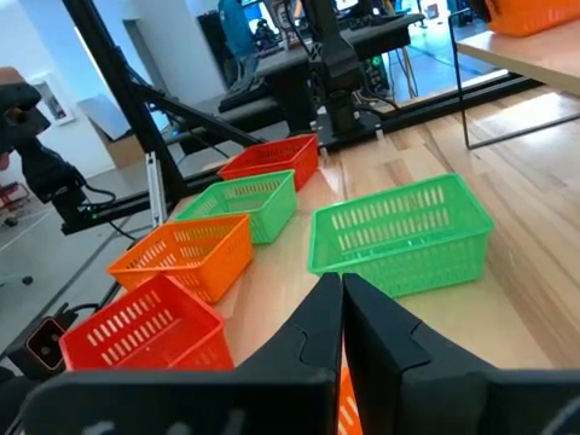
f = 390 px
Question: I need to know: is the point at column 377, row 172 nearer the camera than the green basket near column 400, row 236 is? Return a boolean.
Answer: false

